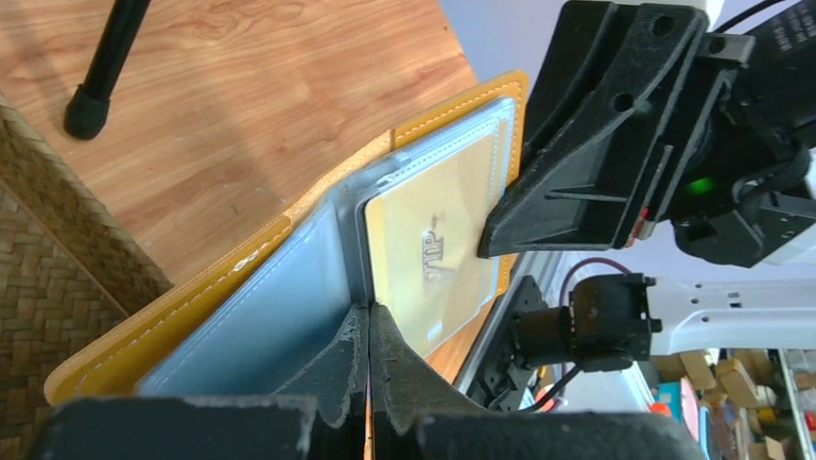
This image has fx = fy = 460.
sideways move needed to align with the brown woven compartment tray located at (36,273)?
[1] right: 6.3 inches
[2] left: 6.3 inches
2
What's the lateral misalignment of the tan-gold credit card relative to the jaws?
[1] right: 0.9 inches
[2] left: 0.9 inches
1
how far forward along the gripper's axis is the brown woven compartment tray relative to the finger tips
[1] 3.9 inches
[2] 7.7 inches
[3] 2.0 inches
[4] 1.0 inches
3
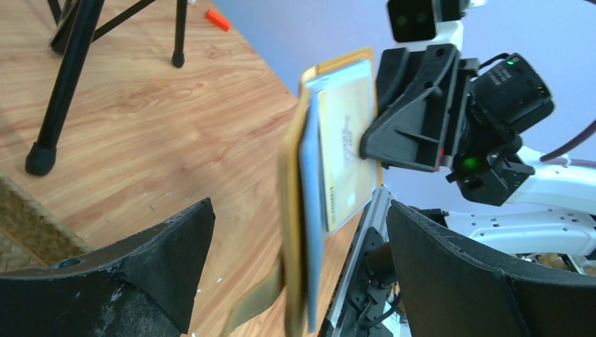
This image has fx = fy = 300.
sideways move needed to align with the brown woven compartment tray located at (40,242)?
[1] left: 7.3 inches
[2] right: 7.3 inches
1
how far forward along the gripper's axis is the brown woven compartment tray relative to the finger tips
0.5 inches
